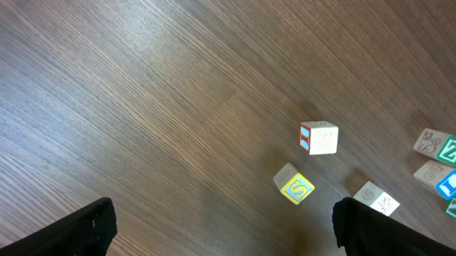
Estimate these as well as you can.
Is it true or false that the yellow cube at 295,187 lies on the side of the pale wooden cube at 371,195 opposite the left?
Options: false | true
false

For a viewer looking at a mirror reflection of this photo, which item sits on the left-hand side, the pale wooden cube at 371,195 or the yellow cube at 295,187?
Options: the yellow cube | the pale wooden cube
the pale wooden cube

